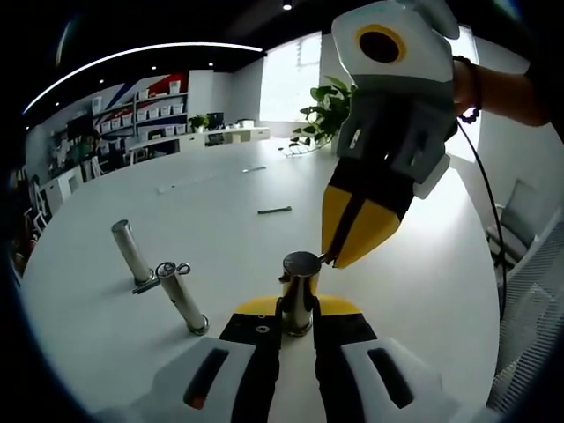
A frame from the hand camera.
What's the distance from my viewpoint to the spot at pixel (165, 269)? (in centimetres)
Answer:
8.0 centimetres
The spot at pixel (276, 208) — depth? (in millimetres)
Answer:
288 millimetres
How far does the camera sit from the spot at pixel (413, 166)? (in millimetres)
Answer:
86 millimetres
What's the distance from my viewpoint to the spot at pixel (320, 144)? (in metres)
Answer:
0.712 metres
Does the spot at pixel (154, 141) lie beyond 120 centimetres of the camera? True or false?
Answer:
true
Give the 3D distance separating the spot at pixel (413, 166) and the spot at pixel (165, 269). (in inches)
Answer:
5.7 inches
